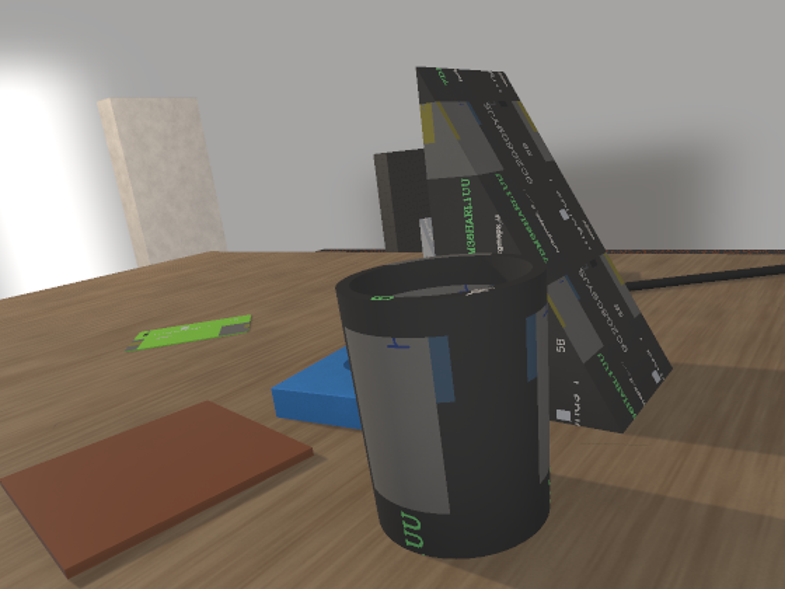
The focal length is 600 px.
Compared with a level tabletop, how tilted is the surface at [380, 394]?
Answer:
88 degrees.
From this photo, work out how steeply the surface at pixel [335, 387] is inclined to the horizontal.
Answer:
1 degree.
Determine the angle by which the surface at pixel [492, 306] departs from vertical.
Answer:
2 degrees.
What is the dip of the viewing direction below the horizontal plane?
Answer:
13 degrees.
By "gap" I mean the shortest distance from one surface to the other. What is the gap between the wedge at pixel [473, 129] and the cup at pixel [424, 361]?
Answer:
3.7 cm.
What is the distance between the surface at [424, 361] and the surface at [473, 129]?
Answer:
13.3 cm.
